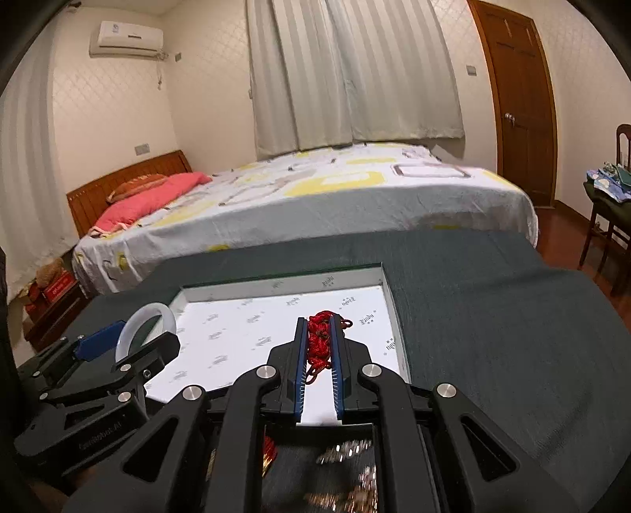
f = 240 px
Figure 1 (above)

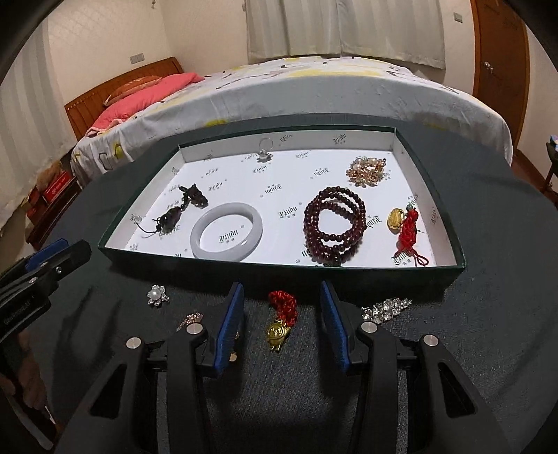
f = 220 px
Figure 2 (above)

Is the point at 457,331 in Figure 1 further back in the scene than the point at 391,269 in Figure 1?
No
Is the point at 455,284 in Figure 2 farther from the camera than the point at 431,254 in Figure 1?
No
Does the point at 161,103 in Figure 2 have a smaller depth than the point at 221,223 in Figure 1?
No
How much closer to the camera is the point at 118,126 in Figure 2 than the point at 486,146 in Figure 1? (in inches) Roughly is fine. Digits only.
32
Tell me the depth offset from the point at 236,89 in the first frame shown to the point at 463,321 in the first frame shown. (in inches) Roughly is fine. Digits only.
-53
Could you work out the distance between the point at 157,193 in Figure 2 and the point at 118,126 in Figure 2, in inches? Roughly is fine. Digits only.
33
